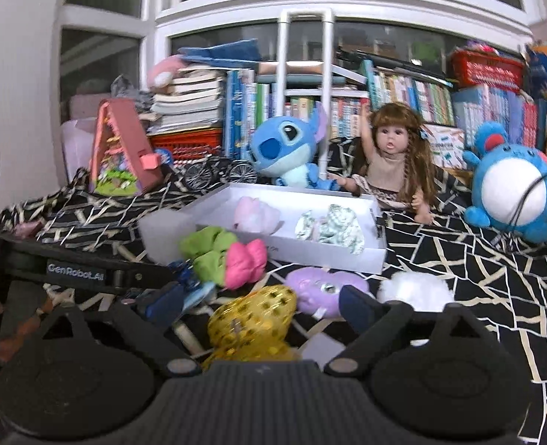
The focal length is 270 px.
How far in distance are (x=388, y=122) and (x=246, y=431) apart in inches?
21.26

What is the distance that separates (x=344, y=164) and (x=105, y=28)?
2.728 feet

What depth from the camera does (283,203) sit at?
52.9 cm

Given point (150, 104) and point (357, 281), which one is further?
point (150, 104)

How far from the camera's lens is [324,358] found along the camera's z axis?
0.560ft

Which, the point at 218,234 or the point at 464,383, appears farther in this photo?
the point at 218,234

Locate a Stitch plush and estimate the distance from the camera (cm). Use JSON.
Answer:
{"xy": [286, 150], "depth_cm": 52.2}

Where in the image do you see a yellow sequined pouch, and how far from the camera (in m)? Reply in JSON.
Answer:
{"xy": [252, 325], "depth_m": 0.184}

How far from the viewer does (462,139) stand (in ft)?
1.727

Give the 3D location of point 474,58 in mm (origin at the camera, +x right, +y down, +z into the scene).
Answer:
(522, -414, 475)

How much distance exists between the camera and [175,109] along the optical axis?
0.633 metres

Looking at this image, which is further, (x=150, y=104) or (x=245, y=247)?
(x=150, y=104)

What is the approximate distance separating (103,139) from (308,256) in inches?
22.51

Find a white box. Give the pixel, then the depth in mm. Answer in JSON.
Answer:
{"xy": [327, 256], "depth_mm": 322}

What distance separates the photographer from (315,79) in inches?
23.25

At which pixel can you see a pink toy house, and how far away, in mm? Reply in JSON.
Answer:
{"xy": [122, 153], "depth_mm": 586}

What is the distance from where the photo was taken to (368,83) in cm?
57.6

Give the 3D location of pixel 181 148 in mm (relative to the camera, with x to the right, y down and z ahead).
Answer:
(-238, -193, 681)

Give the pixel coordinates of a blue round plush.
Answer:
(513, 191)

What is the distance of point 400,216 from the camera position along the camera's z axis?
0.493 meters

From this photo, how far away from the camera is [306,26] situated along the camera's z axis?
0.755 m

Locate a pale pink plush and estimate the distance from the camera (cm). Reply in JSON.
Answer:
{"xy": [256, 213], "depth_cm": 37.2}

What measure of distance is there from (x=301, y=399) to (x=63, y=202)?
0.680 metres
